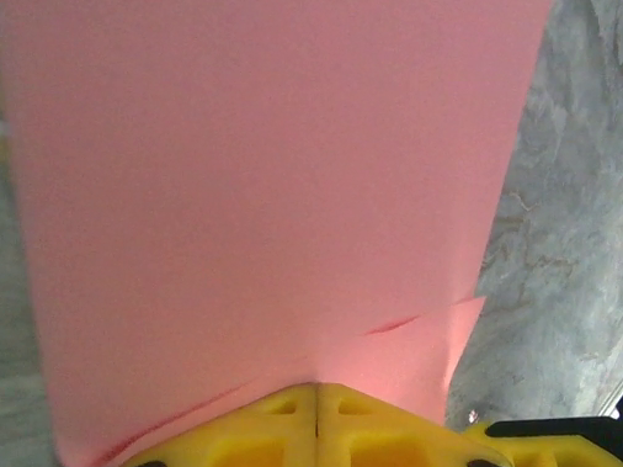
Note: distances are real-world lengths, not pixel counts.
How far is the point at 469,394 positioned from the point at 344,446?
4.27 inches

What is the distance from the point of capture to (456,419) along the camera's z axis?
0.526 ft

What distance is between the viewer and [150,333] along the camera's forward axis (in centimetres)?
6.3

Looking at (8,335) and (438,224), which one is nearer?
(8,335)

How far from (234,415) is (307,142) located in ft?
0.14

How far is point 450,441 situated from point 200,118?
0.180ft

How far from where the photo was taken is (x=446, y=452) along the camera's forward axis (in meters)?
0.07

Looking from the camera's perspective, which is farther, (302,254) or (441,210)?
(441,210)

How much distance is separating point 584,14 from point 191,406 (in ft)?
0.45

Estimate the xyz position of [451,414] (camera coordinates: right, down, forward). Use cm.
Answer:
(4.5, 5.8, 15.5)

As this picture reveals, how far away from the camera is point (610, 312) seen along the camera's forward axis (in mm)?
302

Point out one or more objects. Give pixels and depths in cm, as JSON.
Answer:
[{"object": "pink sheet", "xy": [276, 155], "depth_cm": 6.9}]

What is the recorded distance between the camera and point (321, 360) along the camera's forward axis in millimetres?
94

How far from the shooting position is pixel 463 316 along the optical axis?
136 millimetres

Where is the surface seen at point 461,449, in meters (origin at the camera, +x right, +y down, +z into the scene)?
(0.020, 0.029, 0.066)

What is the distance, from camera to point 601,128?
17.2cm

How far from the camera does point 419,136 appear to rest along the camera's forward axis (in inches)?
3.66
